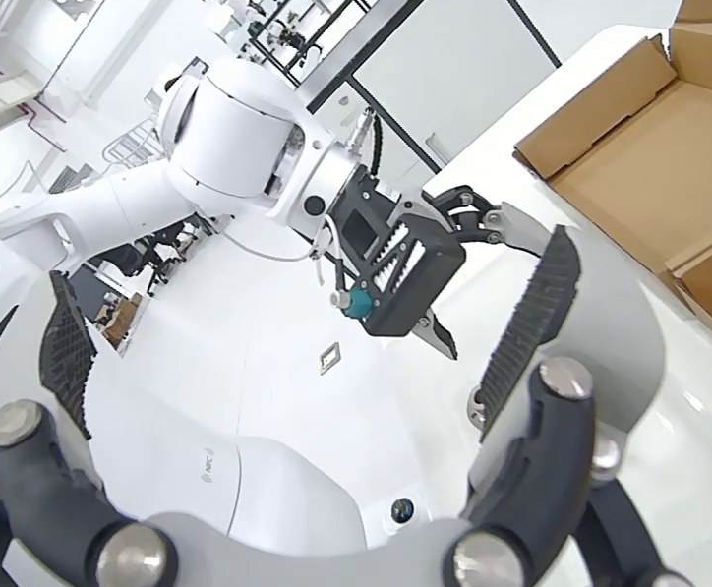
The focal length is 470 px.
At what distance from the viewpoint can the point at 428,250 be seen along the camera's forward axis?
0.240 m

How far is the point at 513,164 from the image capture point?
740 mm

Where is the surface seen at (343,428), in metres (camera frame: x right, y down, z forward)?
(-0.071, 0.494, 1.766)

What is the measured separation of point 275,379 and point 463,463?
78.15 inches

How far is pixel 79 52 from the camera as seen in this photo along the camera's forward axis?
5189 millimetres

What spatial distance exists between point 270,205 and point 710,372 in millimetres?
366

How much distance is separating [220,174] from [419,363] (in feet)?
1.307

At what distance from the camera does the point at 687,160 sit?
510 mm

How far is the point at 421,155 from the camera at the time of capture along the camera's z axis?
109.8 cm

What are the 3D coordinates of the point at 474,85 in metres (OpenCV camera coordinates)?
(0.259, -0.470, 1.055)

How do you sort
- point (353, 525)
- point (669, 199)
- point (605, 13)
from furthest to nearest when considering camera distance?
1. point (605, 13)
2. point (353, 525)
3. point (669, 199)

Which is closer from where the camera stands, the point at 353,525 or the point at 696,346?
the point at 696,346

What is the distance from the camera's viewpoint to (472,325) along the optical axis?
601 mm

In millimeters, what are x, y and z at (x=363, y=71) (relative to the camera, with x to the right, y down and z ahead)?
(4, -482, 998)

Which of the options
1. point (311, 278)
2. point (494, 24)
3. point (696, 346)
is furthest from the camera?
point (311, 278)

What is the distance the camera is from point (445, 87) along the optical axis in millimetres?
1046

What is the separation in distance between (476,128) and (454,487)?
2.837ft

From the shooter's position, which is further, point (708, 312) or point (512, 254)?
point (512, 254)

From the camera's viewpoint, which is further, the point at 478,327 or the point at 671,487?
the point at 478,327

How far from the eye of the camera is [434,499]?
0.498m

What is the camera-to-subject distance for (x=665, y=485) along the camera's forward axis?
1.195 feet

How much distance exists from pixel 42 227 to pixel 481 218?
451mm

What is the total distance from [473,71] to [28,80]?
21.643 ft
